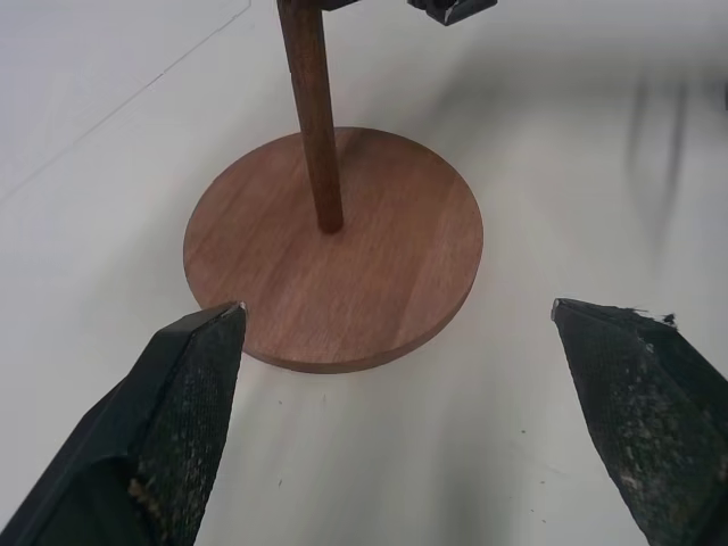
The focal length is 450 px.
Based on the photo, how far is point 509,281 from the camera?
0.659ft

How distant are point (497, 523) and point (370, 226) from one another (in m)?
0.127

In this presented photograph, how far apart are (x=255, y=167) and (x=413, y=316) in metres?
0.116

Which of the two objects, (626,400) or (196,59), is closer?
(626,400)

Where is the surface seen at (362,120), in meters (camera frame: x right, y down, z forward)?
(-0.001, -0.093, 0.268)

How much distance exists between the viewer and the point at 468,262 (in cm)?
19.4

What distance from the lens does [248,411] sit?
0.173 metres

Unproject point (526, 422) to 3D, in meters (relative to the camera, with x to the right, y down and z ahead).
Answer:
(0.060, 0.055, 0.165)

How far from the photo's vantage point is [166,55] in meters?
0.317

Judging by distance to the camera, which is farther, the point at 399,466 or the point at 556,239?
the point at 556,239

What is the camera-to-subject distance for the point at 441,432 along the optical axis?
0.165 m

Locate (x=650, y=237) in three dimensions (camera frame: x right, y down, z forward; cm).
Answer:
(13.7, -1.8, 21.1)

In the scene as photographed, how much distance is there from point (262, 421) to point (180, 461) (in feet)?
0.352

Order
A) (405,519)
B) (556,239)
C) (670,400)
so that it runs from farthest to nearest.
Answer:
(556,239) → (405,519) → (670,400)

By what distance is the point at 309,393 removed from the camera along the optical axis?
0.576 feet

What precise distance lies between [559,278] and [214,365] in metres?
0.166

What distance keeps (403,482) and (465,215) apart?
0.118 m

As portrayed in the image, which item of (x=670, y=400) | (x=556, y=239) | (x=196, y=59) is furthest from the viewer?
(x=196, y=59)

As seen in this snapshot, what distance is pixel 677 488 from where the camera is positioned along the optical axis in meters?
0.064

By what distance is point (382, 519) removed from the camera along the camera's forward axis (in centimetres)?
14.9

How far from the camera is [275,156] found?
0.770 feet

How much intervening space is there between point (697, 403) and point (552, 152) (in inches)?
8.26

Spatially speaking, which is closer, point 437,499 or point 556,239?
point 437,499
